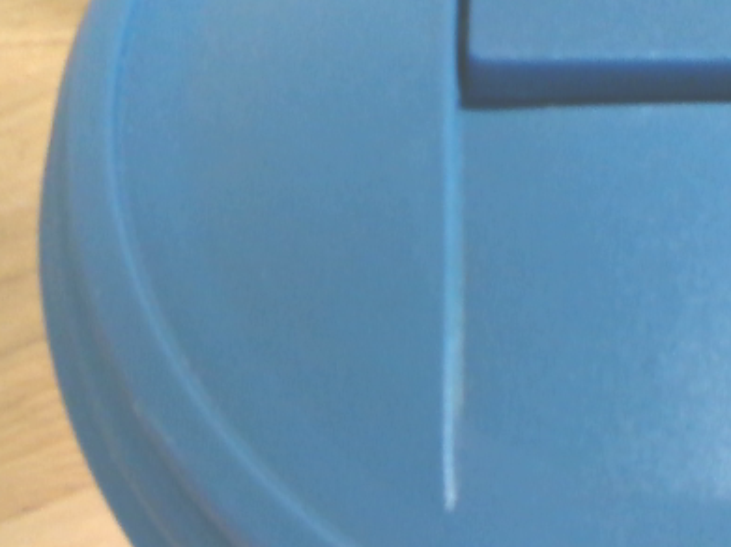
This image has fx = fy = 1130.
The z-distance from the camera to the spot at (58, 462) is 326 mm.
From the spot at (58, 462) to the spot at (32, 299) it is 55 mm.
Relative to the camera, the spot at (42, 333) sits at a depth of 345 mm.
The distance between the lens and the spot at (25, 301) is 351 mm.
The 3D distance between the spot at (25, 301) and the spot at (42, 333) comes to 13 mm.
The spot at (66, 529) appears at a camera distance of 317 mm.
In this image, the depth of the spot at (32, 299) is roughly 352 mm.
